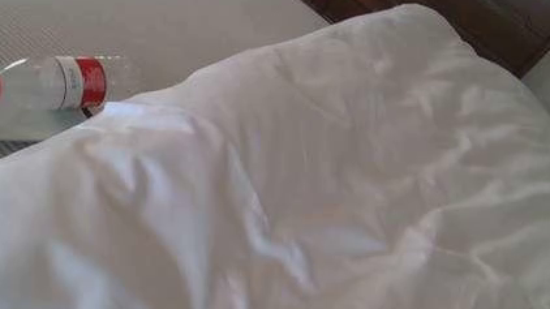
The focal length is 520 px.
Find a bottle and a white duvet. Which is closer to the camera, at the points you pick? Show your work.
Bottle: at (50, 84), depth ≈ 59.8 cm
White duvet: at (344, 177), depth ≈ 52.9 cm
Compare the depths: 52.9 < 59.8
Closer: white duvet
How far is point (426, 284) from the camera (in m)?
0.453
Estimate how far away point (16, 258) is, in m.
0.242
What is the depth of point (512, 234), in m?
0.652
